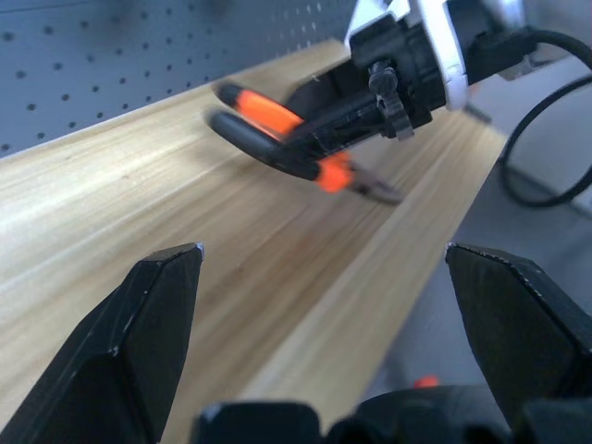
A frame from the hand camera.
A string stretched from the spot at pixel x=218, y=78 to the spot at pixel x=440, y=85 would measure 29.0 cm.
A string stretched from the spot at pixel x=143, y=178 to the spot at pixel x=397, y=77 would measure 20.3 cm.
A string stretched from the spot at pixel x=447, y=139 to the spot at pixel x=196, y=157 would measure 28.5 cm.
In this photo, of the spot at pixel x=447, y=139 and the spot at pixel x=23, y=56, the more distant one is the spot at pixel x=447, y=139.
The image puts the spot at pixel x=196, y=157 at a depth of 30.9 cm.
